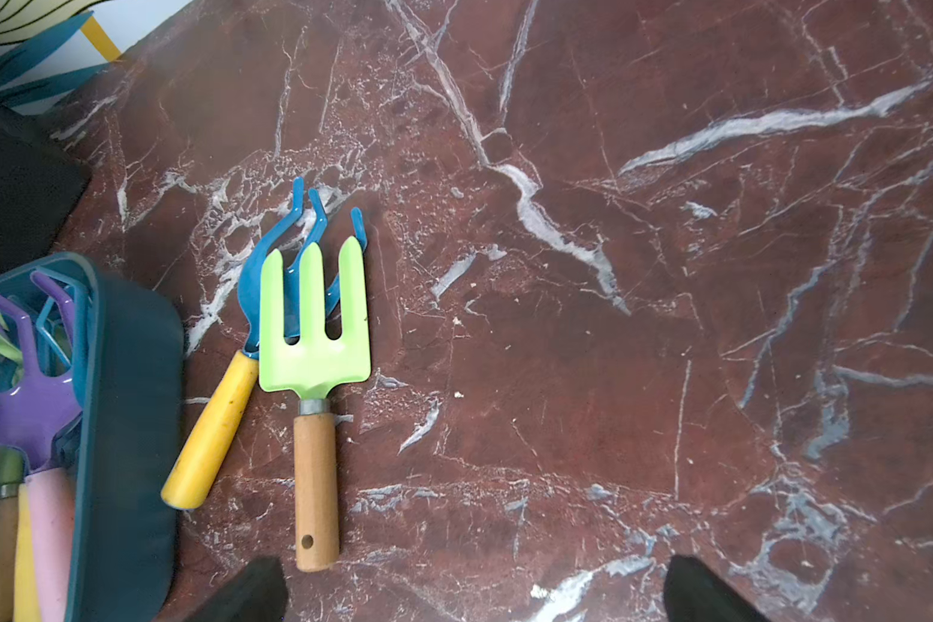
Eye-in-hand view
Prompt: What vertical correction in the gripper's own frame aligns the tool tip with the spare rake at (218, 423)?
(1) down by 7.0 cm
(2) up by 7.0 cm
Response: (1)

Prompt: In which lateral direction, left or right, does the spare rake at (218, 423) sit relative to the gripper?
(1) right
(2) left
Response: (2)

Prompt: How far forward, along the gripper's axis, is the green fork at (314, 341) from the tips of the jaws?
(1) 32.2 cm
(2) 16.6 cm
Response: (2)

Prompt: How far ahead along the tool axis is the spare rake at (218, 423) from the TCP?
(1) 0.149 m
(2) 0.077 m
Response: (1)

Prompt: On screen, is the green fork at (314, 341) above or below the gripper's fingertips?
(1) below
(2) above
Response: (2)

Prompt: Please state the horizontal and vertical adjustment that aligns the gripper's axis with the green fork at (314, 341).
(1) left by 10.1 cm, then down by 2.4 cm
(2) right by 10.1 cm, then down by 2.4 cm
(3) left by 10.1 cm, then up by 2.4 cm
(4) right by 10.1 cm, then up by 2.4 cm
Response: (1)

